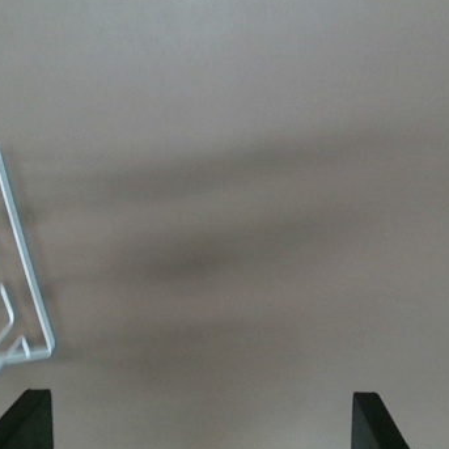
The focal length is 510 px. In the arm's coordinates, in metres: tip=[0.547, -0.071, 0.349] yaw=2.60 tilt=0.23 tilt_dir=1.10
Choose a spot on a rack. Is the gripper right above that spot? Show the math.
Rack: pixel (28, 266)
Going straight down, the gripper lands at: (220, 159)
Error right in the picture: about -0.202 m
Error up in the picture: about -0.107 m
Picture right, in the arm's axes = (cos(yaw), sin(yaw)) = (cos(2.60), sin(2.60)) = (-0.857, 0.516)
Picture up, in the arm's axes = (-sin(yaw), cos(yaw)) = (-0.516, -0.857)
Move = error right * picture right + error up * picture up = -0.202 * (-0.857, 0.516) + (-0.107) * (-0.516, -0.857) = (0.228, -0.013) m
Goal = tip + move = (0.547, -0.071) + (0.228, -0.013) = (0.775, -0.084) m
Distance to move = sqrt(0.228^2 + (-0.013)^2) = 0.228 m
Lined up (within 0.02 m)? 0.228 >= 0.02, so no
